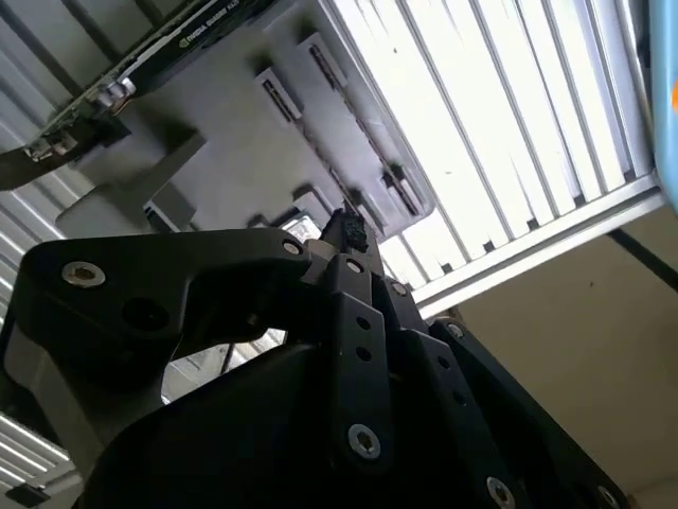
Measure how far the tray seen at (211, 139) and pixel (470, 181) are from each other.
A: 132 mm
B: 200 mm
B
Find the depth of the tray seen at (211, 139).
A: 167 mm
B: 92 mm
C: 301 mm
C
Is pixel (629, 313) nearer to the point the photo was taken from than pixel (649, 458)?
A: No
B: Yes
B
Okay, pixel (574, 260) versus pixel (94, 20): which one's closer to the camera?
A: pixel (94, 20)
B: pixel (574, 260)
A
i need the depth for pixel (491, 317)
A: 1387 mm
B: 2510 mm
A
Looking at this photo, what's the depth of pixel (591, 46)?
A: 157 mm
B: 281 mm
C: 502 mm
B
